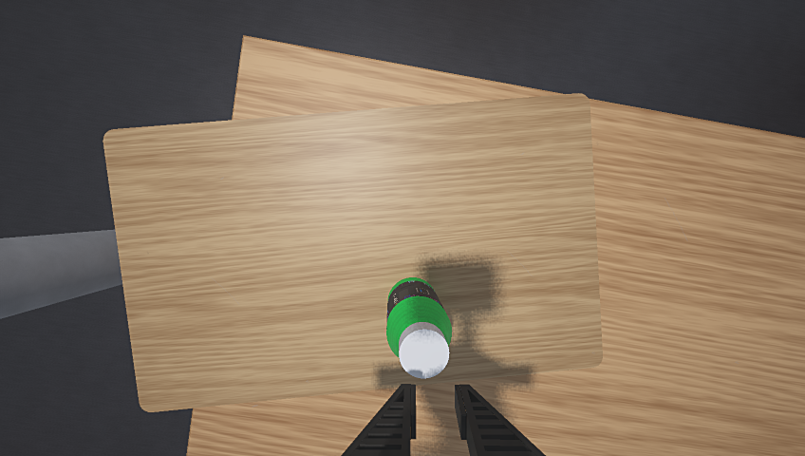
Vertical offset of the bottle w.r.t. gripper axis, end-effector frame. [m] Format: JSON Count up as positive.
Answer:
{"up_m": 0.020}
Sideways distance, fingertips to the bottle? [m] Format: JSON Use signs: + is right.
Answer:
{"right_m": -0.008}
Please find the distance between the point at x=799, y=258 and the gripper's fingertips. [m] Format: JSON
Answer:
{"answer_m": 0.400}
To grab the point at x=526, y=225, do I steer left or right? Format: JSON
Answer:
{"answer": "right"}
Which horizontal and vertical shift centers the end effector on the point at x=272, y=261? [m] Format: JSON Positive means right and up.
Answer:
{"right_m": -0.138, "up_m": 0.040}
